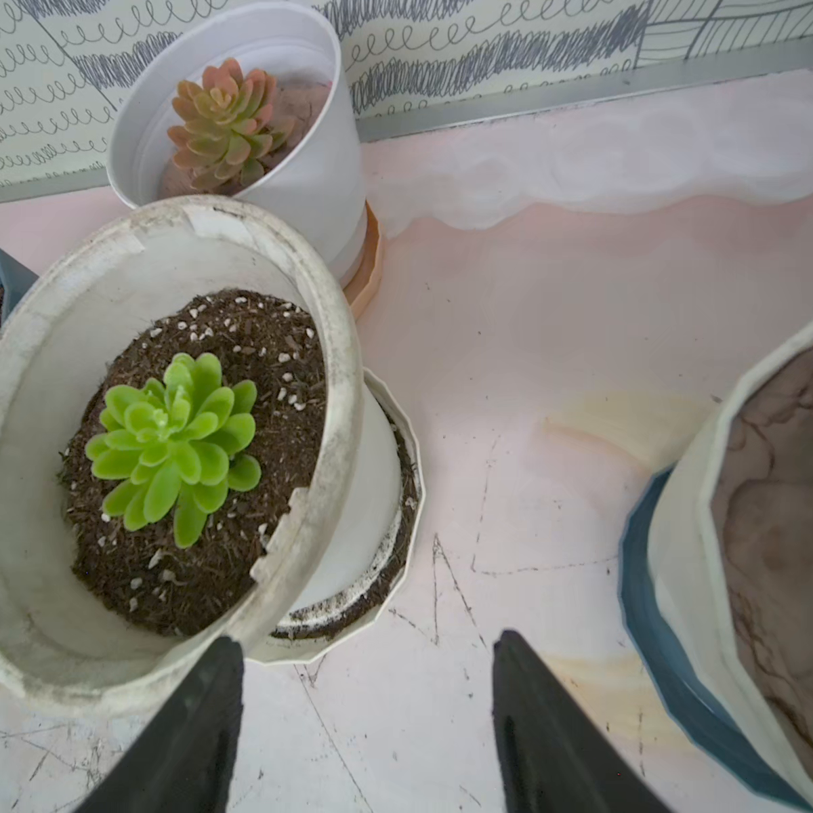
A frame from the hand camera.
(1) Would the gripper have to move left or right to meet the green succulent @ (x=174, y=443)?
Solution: left
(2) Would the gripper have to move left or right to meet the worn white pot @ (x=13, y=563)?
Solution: left
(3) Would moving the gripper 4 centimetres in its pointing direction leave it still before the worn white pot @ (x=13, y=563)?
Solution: yep
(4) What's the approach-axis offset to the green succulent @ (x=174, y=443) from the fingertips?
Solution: about 77 millimetres
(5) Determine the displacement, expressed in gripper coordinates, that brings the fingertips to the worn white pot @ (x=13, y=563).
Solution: left 132 millimetres, then down 41 millimetres, then forward 63 millimetres
